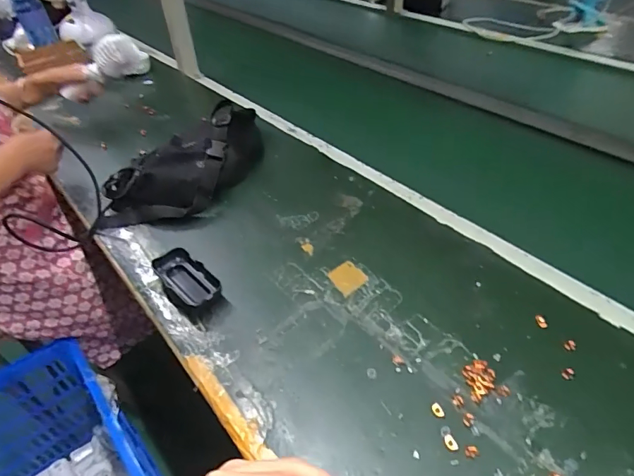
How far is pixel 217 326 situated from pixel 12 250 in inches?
18.61

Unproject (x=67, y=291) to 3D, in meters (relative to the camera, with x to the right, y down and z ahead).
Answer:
(-0.471, 0.100, 0.840)

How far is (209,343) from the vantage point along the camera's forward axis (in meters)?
0.55

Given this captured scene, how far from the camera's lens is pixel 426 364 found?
50.0cm

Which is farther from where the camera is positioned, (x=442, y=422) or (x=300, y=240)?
(x=300, y=240)

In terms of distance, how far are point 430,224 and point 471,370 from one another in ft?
0.79

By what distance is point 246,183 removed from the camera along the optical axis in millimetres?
755

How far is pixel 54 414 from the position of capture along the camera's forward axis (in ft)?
3.28

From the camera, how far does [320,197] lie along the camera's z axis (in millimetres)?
721

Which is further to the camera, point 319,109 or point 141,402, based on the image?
point 319,109

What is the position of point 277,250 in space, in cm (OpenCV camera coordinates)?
(-5.7, 1.8, 64.1)

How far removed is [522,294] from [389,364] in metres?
0.20

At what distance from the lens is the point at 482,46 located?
1.21m

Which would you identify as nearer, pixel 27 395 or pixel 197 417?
pixel 27 395

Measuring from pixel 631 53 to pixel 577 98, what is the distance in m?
0.24

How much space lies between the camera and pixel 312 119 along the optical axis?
1311 mm

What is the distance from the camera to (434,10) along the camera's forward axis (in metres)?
1.44

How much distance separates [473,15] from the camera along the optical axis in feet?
4.50

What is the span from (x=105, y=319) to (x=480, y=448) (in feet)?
2.55

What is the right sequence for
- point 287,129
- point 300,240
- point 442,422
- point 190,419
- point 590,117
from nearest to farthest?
point 442,422, point 300,240, point 287,129, point 590,117, point 190,419

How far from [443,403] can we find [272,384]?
0.19 meters

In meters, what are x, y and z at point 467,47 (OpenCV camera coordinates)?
(0.415, -0.524, 1.227)

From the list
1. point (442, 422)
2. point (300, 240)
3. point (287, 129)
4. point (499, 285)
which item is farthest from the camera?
point (287, 129)
